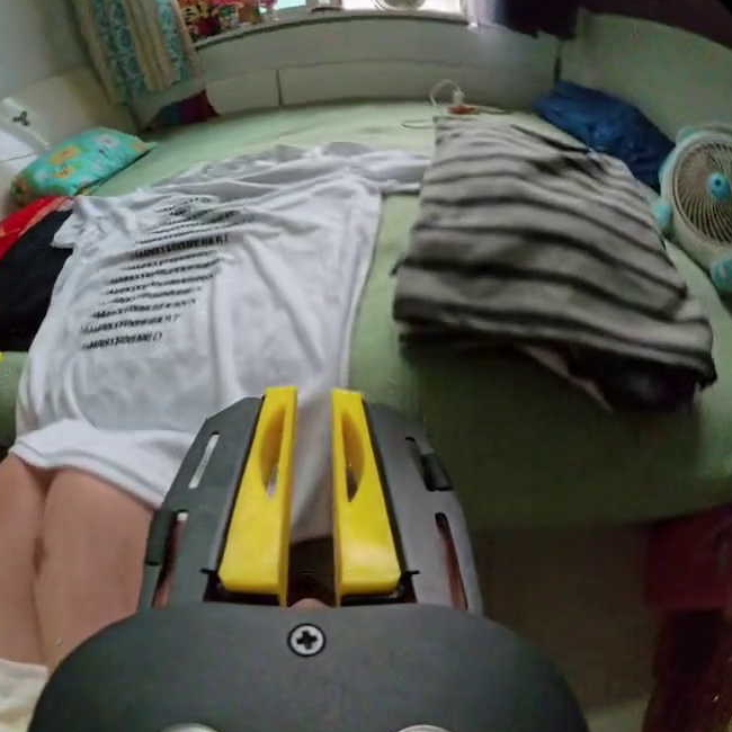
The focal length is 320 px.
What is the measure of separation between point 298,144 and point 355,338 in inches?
26.13

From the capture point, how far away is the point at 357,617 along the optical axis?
1.71 inches

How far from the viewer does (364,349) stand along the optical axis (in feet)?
0.797

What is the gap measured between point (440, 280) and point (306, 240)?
202mm

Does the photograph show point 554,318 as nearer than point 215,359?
Yes

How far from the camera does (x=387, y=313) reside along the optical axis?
0.262 meters

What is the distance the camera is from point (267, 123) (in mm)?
898

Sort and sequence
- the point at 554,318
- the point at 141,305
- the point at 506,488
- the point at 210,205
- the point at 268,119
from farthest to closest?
the point at 268,119
the point at 210,205
the point at 141,305
the point at 506,488
the point at 554,318

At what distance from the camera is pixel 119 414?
24.0cm

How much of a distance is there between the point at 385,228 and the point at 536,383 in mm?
230

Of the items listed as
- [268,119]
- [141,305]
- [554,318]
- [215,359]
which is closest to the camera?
[554,318]

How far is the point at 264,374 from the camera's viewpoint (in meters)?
0.244

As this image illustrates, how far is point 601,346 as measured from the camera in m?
0.173

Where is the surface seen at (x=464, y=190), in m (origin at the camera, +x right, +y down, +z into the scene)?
(0.082, -0.140, 0.231)

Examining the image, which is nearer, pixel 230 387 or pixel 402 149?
pixel 230 387

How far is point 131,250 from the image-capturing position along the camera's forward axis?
1.277 ft

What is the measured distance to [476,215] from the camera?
0.710ft

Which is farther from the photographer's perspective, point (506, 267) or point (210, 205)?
point (210, 205)

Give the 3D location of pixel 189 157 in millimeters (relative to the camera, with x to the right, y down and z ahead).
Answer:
(-476, -621, 714)

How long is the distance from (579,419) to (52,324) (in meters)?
0.637

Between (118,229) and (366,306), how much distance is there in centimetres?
50.9

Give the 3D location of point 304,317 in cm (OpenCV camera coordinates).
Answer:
(-5.3, -4.3, 27.1)

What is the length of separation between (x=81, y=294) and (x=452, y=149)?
0.519 m
